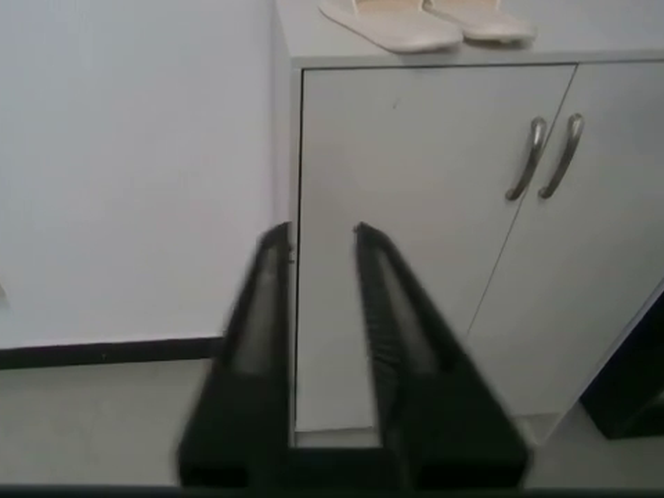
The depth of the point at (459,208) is 41.5 centimeters.
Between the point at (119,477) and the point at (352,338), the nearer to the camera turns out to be the point at (352,338).
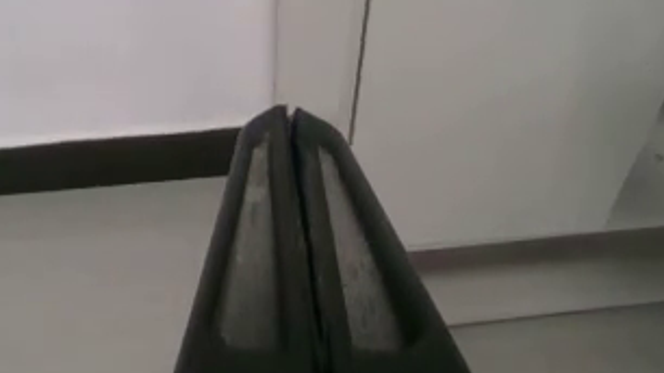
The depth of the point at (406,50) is 40.0 centimeters.
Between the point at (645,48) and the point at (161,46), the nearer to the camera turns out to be the point at (645,48).
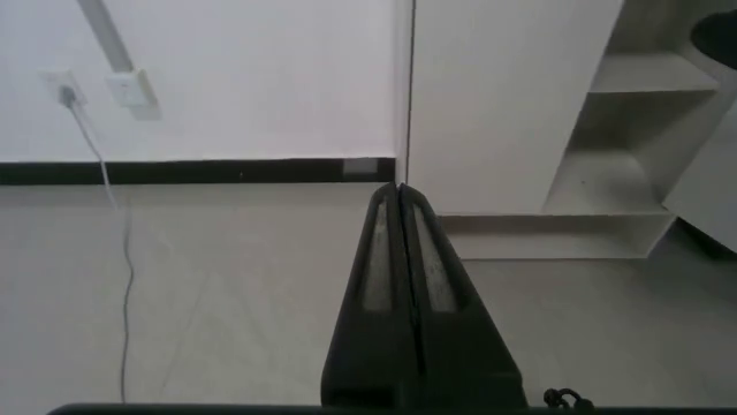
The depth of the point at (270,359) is 54.9 centimeters.
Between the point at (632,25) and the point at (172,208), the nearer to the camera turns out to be the point at (632,25).
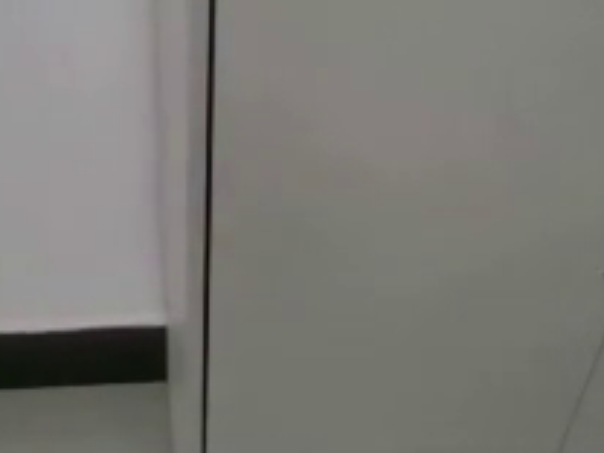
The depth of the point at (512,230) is 43.7 centimeters.
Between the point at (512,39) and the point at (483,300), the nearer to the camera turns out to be the point at (512,39).
